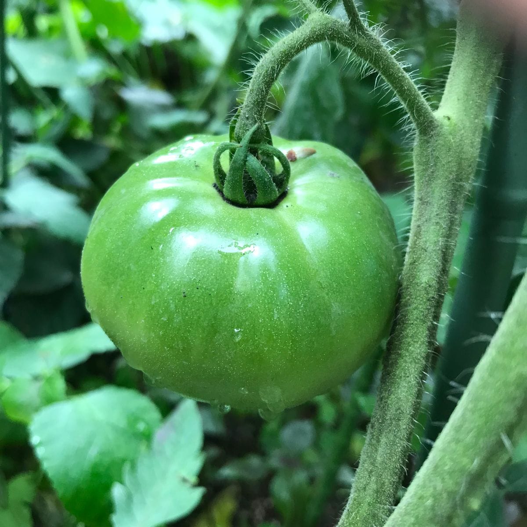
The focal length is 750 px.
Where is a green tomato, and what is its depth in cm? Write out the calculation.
Position in the image: (242, 277)
Edges: (81, 264), (395, 288)
Size in pixels = √((395 - 81)² + (288 - 264)²) = 315 px
Physical size ≈ 7.4 cm
Depth = focal length × physical size / size in pixels = 750 × 7.4 / 315 = 17.6 cm
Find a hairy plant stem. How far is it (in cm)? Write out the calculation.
Position in the image: (427, 267)
Edges: (368, 525), (474, 16)
Size in pixels = √((474 - 368)² + (525 - 16)²) = 520 px
Physical size ≈ 12.7 cm
Depth = focal length × physical size / size in pixels = 750 × 12.7 / 520 = 18.3 cm
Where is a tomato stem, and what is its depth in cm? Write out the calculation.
Position in the image: (345, 39)
Edges: (253, 72), (402, 67)
Size in pixels = √((402 - 253)² + (72 - 67)²) = 149 px
Physical size ≈ 3.6 cm
Depth = focal length × physical size / size in pixels = 750 × 3.6 / 149 = 18.1 cm
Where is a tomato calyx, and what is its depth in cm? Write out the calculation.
Position in the image: (252, 171)
Edges: (219, 146), (281, 194)
Size in pixels = √((281 - 219)² + (194 - 146)²) = 78 px
Physical size ≈ 2.0 cm
Depth = focal length × physical size / size in pixels = 750 × 2.0 / 78 = 19.2 cm
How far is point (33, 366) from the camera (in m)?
0.268
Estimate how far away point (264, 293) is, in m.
0.170
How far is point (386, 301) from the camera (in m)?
0.181
